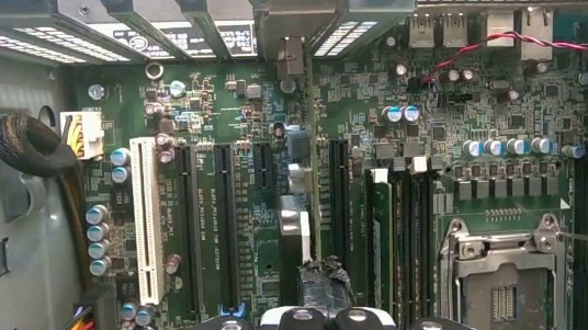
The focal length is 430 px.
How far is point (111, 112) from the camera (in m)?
0.226
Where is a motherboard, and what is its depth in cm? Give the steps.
Pixel: (434, 184)
Edges: (86, 188), (576, 196)
Size in pixels = sqrt((576 - 86)**2 + (196 - 188)**2) = 490 px
True size ~ 27.5 cm
Distance from the camera = focal length * true size / size in pixels = 430 * 27.5 / 490 = 24.1 cm
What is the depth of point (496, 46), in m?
0.213
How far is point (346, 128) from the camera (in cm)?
23.6
